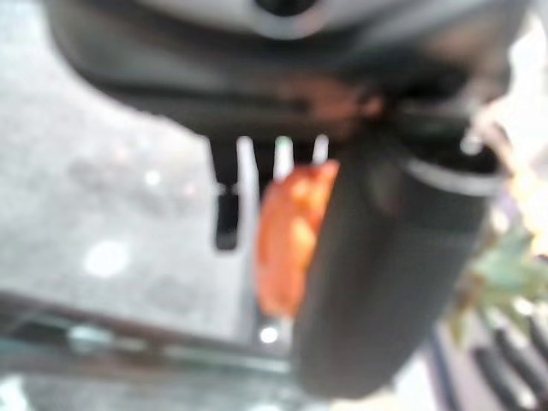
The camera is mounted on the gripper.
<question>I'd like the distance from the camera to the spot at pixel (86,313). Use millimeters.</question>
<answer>173 millimeters</answer>
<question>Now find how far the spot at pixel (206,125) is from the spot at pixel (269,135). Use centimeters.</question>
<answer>1.9 centimeters</answer>
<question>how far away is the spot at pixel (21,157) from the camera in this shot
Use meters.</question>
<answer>0.439 meters</answer>
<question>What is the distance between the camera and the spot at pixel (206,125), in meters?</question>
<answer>0.071 meters</answer>
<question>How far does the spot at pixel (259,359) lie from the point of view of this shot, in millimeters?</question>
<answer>246 millimeters</answer>
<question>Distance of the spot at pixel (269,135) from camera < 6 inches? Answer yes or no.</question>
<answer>Yes</answer>
